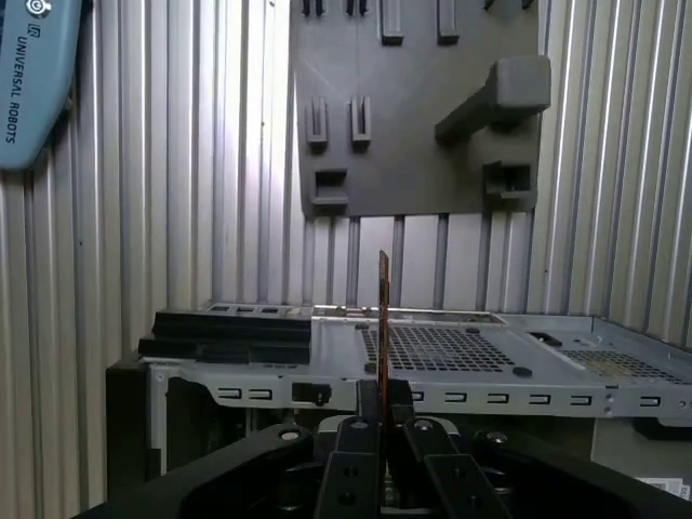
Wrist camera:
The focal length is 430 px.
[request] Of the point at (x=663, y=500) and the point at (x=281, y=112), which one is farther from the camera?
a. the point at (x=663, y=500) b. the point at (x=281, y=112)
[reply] b.
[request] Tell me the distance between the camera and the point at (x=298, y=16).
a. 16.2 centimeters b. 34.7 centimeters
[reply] b.
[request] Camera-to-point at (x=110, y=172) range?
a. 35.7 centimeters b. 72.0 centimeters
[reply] a.
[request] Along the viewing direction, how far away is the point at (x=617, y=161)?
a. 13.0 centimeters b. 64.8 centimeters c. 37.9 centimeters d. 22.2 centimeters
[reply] c.
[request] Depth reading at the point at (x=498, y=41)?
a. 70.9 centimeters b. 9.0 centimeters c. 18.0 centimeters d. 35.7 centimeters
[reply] d.
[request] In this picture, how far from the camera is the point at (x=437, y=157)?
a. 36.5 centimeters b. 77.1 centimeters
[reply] a.
